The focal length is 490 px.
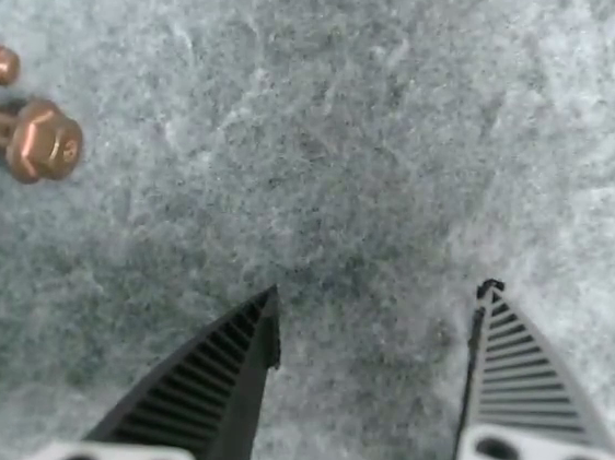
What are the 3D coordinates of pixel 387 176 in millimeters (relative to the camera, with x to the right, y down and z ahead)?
(23, -15, 142)

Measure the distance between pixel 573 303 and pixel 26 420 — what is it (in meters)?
0.155

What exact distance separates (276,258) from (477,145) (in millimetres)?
68

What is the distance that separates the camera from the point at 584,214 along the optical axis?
150mm

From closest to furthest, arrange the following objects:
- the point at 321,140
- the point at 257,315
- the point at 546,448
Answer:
the point at 546,448 → the point at 257,315 → the point at 321,140

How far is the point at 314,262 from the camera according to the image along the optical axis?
0.138 metres

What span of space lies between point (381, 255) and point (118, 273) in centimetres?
7.1

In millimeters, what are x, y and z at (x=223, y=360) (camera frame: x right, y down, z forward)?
(-17, 27, 103)

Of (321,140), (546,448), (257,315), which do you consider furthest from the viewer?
(321,140)

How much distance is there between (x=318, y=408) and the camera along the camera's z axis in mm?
137

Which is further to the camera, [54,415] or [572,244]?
[572,244]

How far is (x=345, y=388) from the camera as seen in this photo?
13.8 centimetres

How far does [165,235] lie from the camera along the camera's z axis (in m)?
0.132

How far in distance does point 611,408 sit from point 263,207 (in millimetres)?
121

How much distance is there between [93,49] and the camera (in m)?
0.131

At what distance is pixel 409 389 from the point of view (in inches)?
5.52

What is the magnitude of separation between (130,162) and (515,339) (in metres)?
0.103

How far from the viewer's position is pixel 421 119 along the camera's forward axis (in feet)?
0.472

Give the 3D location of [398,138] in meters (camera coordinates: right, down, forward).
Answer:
(0.026, -0.027, 0.143)

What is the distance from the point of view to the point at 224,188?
0.135 meters

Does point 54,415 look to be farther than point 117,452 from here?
Yes

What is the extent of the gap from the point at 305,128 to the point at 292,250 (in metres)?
0.035

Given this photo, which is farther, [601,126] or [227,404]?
[601,126]
